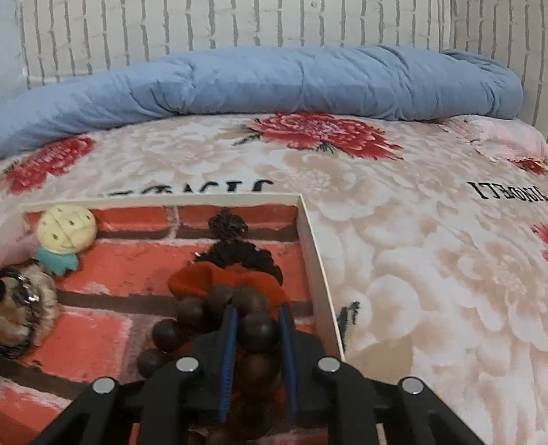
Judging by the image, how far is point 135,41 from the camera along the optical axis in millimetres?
760

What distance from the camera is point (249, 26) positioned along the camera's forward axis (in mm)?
809

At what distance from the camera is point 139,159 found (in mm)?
385

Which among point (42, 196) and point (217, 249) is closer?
point (217, 249)

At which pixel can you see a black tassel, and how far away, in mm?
(228,224), 239 mm

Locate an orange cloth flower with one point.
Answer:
(228, 280)

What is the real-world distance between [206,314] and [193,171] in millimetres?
260

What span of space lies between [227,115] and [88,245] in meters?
0.451

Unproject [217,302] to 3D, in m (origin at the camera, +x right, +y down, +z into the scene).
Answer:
(-0.024, 0.035, 0.115)

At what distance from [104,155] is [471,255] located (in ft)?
1.796

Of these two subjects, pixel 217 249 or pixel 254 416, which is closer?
pixel 254 416

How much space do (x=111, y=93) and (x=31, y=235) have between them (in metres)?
0.460

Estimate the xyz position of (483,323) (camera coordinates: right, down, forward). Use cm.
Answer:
(16.8, 7.5, 16.1)

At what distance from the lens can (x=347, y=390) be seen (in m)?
0.062

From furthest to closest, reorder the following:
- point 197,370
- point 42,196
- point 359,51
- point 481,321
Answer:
1. point 359,51
2. point 42,196
3. point 481,321
4. point 197,370

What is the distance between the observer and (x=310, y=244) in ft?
0.665

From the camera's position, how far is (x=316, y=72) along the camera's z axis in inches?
22.30

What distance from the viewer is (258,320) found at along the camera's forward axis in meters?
0.103

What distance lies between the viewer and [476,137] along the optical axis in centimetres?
53.3
